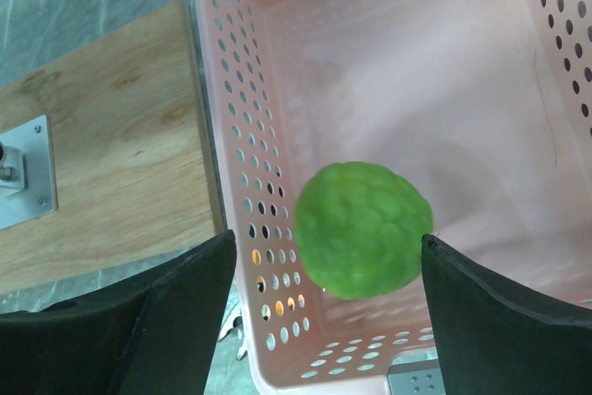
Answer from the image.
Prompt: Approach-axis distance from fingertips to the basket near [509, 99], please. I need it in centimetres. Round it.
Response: 12 centimetres or so.

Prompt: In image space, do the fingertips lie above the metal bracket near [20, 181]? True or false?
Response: False.

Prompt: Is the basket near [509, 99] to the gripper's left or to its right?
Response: Confirmed: right.

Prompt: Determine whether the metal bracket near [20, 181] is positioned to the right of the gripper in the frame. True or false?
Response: False.

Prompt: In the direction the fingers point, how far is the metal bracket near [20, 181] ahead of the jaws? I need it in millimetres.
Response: Approx. 150 millimetres.

